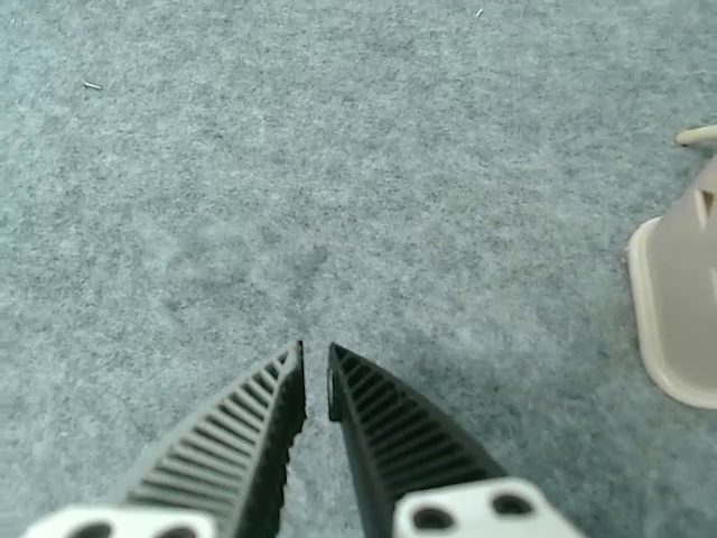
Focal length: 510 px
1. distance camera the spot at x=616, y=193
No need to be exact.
Roughly 7 in.
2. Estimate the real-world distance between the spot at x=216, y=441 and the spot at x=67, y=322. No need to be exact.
I'd say 4 in.
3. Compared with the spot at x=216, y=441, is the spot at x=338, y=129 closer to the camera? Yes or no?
no
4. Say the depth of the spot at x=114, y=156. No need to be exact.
Roughly 8 in.
